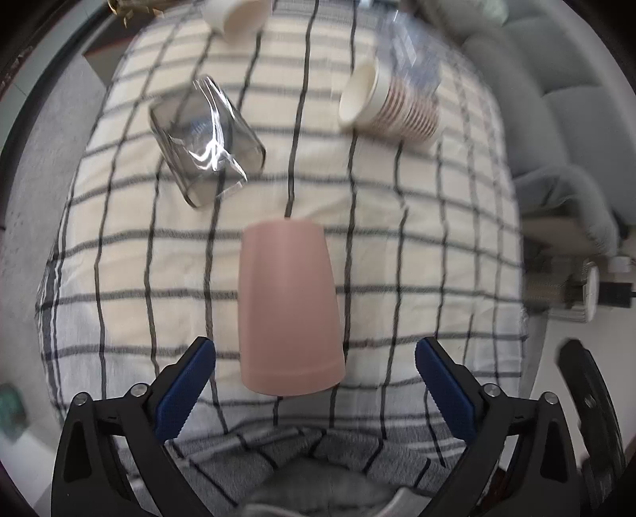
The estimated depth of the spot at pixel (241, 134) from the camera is 13.9 cm.
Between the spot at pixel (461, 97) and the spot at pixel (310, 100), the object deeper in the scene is the spot at pixel (461, 97).
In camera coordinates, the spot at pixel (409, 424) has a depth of 23.8 cm.
